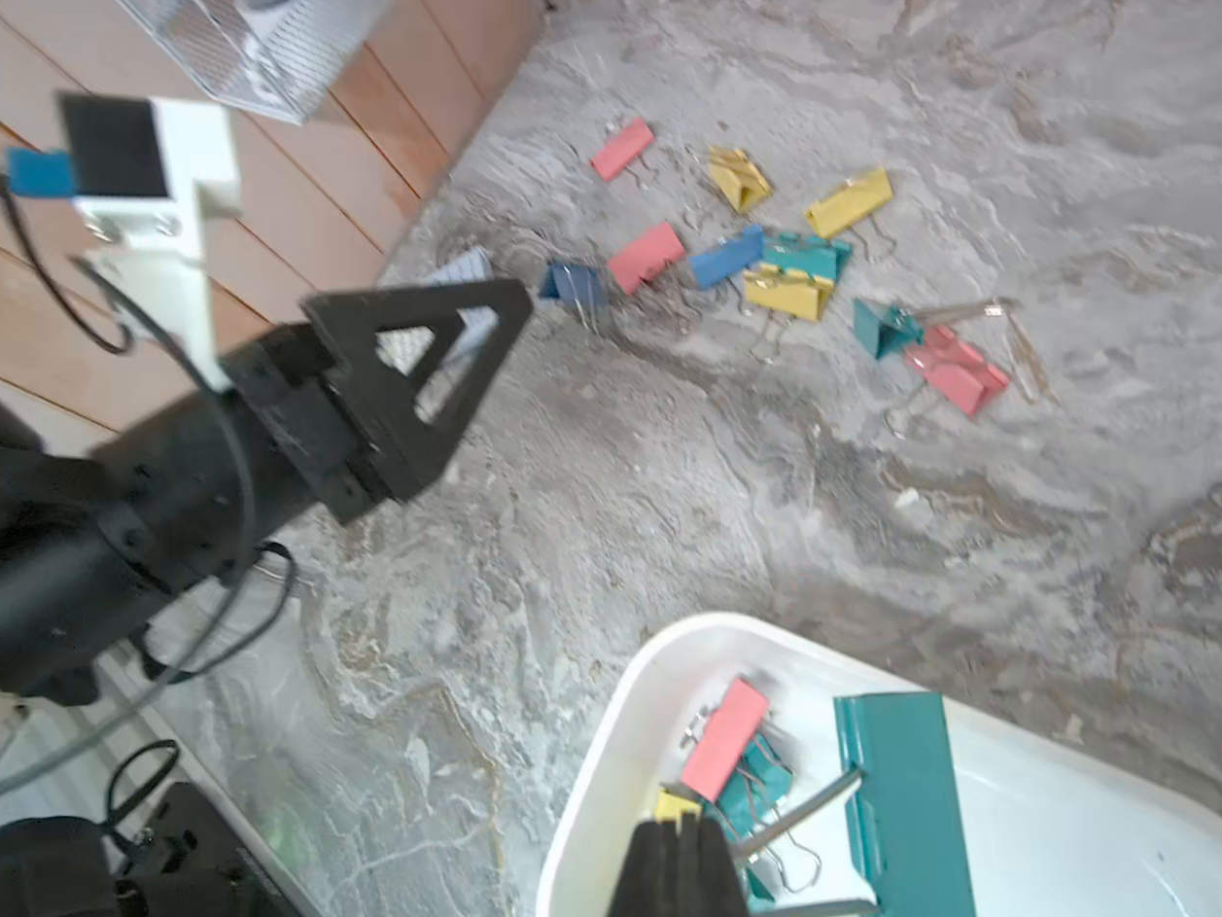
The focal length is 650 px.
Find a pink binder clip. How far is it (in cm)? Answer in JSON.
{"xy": [657, 248], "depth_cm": 46.1}
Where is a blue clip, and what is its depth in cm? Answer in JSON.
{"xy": [735, 252], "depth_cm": 43.0}
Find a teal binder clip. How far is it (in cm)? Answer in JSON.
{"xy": [885, 325], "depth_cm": 38.1}
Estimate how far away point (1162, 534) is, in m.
0.30
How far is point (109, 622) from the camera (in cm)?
21.3
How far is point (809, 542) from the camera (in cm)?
35.6
